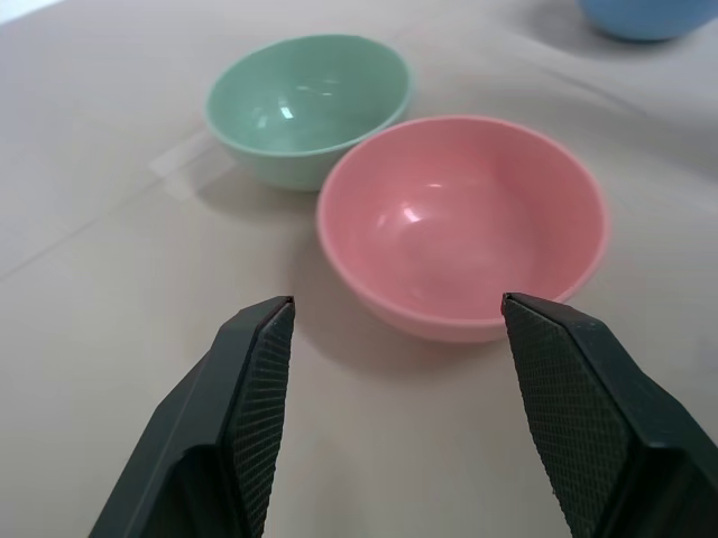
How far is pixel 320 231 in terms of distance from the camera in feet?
0.714

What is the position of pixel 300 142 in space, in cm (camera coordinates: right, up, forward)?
(-4.4, 9.6, 33.4)

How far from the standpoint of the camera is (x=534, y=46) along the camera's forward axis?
0.391 m

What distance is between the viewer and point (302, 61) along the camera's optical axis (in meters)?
0.331

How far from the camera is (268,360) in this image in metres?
0.078

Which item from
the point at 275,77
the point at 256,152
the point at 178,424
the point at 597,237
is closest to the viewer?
the point at 178,424

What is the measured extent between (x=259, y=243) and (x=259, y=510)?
228 mm

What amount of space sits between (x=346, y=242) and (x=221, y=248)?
0.093 metres

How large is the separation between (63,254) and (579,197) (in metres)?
0.328

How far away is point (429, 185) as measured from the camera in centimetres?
27.9

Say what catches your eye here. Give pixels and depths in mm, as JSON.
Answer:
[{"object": "pink bowl", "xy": [462, 224], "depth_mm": 269}]

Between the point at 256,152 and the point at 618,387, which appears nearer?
the point at 618,387

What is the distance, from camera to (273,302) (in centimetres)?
9.7

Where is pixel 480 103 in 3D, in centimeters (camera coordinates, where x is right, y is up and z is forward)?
(9.7, 13.2, 34.9)

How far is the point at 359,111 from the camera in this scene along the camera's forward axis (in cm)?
33.5

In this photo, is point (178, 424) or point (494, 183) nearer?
point (178, 424)

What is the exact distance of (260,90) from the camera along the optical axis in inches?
12.75

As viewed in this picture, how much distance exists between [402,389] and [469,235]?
103 mm
